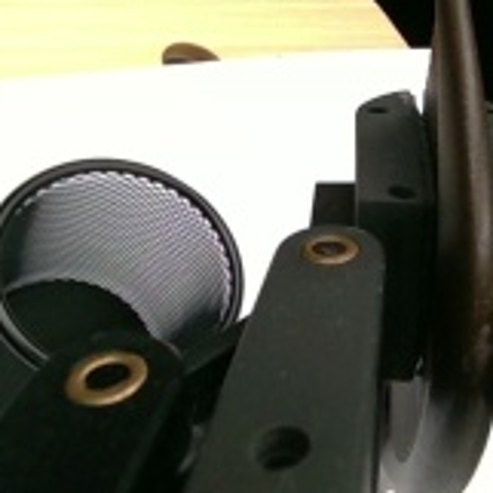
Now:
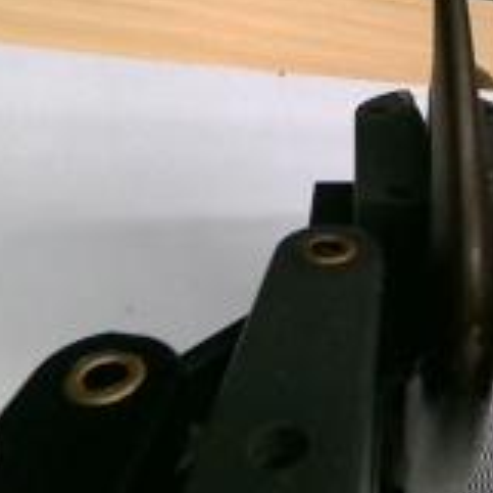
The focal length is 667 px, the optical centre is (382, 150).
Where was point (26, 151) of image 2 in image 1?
out of view
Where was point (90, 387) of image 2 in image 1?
on the gripper
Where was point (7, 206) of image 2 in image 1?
out of view
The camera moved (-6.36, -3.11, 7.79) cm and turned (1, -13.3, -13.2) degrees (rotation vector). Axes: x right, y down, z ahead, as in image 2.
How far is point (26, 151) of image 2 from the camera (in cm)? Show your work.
In image 1: out of view, so can't triangulate
Depth by eye ~ 24.2 cm
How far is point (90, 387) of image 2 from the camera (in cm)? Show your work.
In image 1: it moves with the camera, so can't triangulate
Depth by eye ~ 6.0 cm
